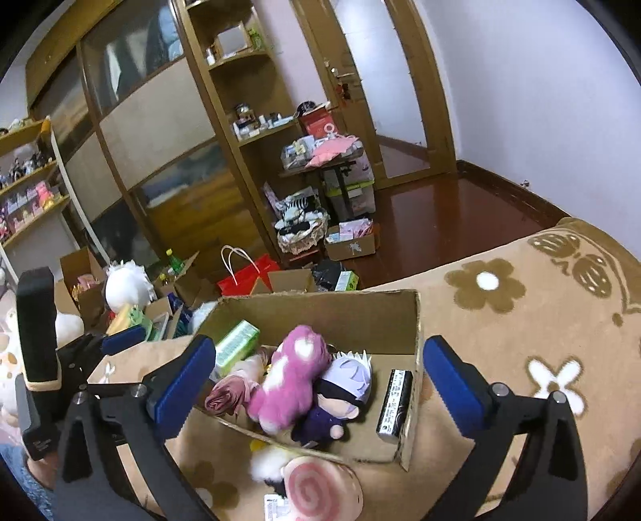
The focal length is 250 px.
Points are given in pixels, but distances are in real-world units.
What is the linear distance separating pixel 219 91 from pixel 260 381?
1.242 metres

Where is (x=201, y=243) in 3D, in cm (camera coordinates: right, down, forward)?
(-70.1, -13.6, 135.0)

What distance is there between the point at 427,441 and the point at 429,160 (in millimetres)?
2002

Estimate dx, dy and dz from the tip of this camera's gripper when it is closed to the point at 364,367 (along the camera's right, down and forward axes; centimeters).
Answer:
(4.2, 6.1, 9.2)

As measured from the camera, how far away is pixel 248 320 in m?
0.312

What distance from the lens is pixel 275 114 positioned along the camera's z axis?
1.145 meters

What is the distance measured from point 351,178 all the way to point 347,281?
67.4 centimetres

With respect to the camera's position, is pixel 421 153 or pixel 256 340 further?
pixel 421 153

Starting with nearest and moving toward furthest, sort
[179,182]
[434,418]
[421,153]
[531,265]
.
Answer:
[434,418]
[531,265]
[179,182]
[421,153]

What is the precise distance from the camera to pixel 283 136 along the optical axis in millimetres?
1206

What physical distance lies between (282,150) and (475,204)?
1.225 metres

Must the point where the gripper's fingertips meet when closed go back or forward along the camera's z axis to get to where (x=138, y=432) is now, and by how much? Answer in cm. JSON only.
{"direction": "back", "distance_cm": 8.6}

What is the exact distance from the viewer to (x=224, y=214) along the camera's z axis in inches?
50.10

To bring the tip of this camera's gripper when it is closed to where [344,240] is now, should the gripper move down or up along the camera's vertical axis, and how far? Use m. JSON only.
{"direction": "up", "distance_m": 0.158}

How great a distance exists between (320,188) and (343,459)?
144.3 cm

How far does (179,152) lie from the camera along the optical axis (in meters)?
0.981

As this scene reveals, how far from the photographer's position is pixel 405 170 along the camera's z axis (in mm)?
1787

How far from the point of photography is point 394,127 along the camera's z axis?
5.179 ft

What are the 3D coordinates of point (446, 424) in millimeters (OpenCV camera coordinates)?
(123, 154, 182)

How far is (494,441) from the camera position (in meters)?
0.044

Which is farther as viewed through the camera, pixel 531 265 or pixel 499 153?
pixel 499 153

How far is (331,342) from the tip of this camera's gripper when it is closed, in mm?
162

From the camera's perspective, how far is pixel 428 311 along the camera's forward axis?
29.7 cm

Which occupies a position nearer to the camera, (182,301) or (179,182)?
(182,301)

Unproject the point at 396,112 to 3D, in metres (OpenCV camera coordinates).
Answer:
(0.563, -1.131, 1.507)

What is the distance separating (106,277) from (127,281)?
0.220 metres

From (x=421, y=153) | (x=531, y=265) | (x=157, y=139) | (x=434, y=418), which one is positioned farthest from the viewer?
(x=421, y=153)
